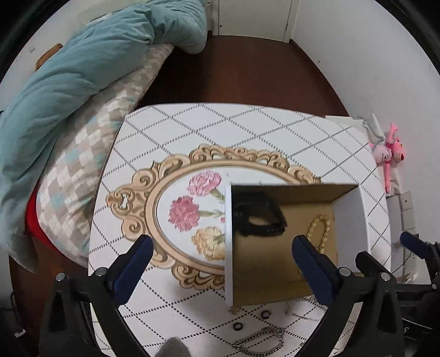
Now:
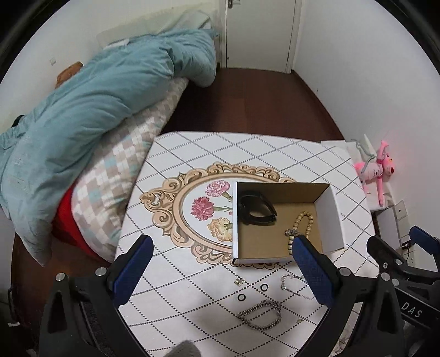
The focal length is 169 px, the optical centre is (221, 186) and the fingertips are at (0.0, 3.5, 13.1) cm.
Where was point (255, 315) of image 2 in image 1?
[254, 342]
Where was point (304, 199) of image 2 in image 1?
[319, 198]
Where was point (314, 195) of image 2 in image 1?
[334, 194]
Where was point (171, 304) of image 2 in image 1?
[156, 331]
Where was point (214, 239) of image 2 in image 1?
[200, 257]
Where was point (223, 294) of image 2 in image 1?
[216, 323]
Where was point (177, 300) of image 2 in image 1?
[161, 328]
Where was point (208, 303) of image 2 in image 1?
[198, 333]
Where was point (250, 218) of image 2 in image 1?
[250, 228]
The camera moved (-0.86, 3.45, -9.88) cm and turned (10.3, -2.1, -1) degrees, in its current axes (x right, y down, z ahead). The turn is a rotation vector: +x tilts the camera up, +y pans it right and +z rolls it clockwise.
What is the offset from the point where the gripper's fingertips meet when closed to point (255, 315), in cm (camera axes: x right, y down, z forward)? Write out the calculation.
Same point in image 1: (254, 342)
Lens distortion: too large to triangulate
Depth by eye ≈ 21.1 cm
Right of the camera ≈ 5.5 cm
Down from the camera ≈ 20.9 cm
From the fingertips = (right, down, depth) - fingertips = (5.5, 20.9, 21.1) - (0.0, 3.5, 13.1) = (5.5, 17.4, 8.0) cm
Between the fingers? no
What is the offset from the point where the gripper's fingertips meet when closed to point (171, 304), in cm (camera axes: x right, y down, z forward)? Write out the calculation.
Same point in image 1: (156, 331)
Lens distortion: too large to triangulate
Depth by eye ≈ 22.1 cm
Right of the camera ≈ -8.3 cm
Down from the camera ≈ 19.5 cm
From the fingertips = (right, down, depth) - fingertips = (-8.3, 19.5, 22.1) - (0.0, 3.5, 13.1) = (-8.3, 16.0, 9.0) cm
Between the fingers? no
